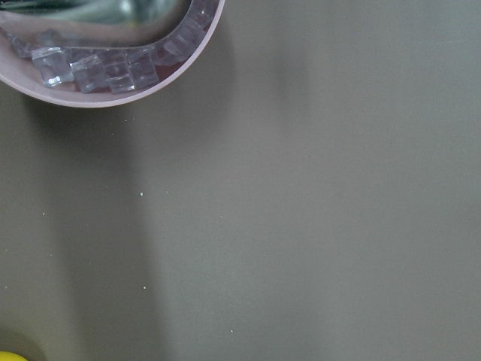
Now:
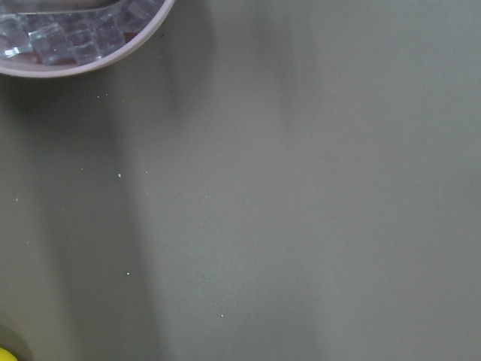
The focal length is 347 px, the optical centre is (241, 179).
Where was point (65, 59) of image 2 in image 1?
[101, 88]
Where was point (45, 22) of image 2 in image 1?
[85, 54]
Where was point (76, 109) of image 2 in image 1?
[104, 131]
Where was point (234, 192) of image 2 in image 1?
[247, 213]
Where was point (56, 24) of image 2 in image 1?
[96, 56]
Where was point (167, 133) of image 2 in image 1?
[187, 156]
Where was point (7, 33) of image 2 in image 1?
[51, 63]
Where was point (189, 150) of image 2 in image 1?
[207, 172]
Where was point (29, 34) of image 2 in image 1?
[71, 64]
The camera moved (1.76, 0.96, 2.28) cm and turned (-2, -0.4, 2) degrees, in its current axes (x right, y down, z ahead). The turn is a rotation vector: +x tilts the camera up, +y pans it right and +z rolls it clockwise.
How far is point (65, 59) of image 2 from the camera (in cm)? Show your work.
Match in image 1: (101, 88)
Lens distortion: small
Without the rotation = (101, 88) rotated by (2, 0.4, -2) degrees = (99, 80)
Disparity in x = 99 − 65 = 34 px
Pixels from centre = 99 − 241 = -142 px
Depth = (focal length × move right − pixels from centre × move ahead) ÷ disparity = (347 × 1.76 − (-142) × 2.28) ÷ 34 = (610.72 − (-323.76)) ÷ 34 = 934.48 ÷ 34 = 27.5 cm
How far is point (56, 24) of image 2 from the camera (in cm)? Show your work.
Match in image 1: (96, 56)
Lens distortion: small
Without the rotation = (96, 56) rotated by (2, 0.4, -2) degrees = (93, 48)
Disparity in x = 93 − 56 = 37 px
Pixels from centre = 93 − 241 = -148 px
Depth = (focal length × move right − pixels from centre × move ahead) ÷ disparity = (347 × 1.76 − (-148) × 2.28) ÷ 37 = (610.72 − (-337.44)) ÷ 37 = 948.16 ÷ 37 = 25.6 cm
